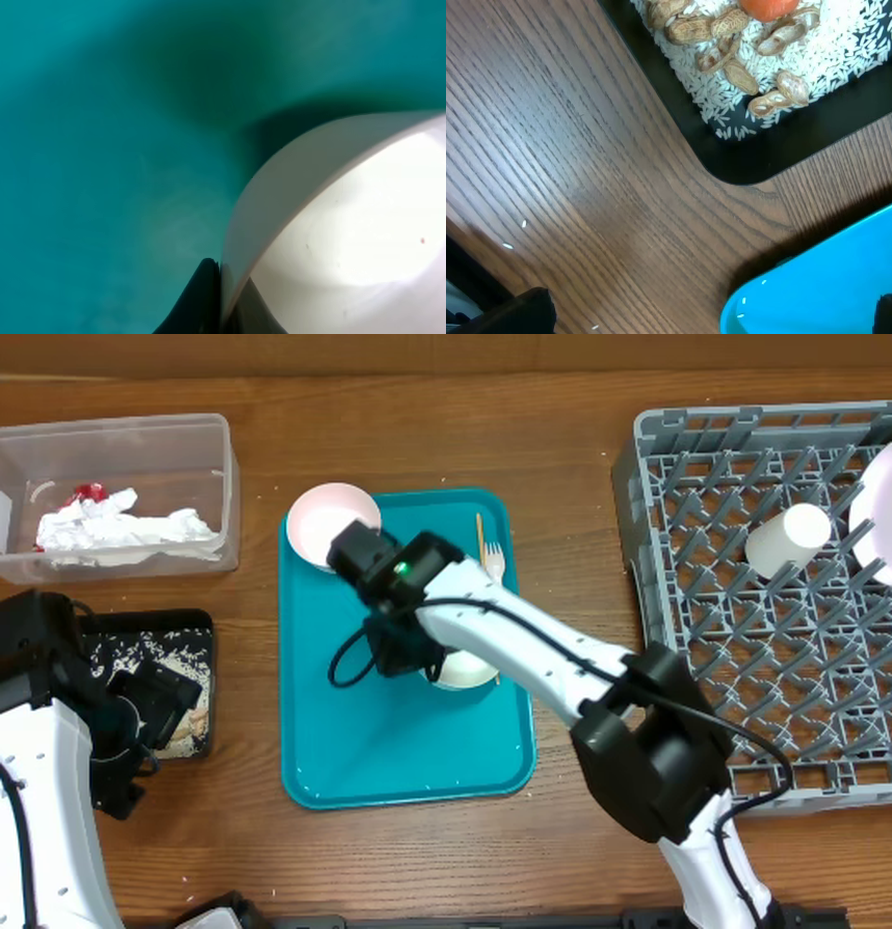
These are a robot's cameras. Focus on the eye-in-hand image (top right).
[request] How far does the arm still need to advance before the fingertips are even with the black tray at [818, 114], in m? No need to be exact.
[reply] 0.11 meters
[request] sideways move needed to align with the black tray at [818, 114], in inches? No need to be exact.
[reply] Right 2 inches
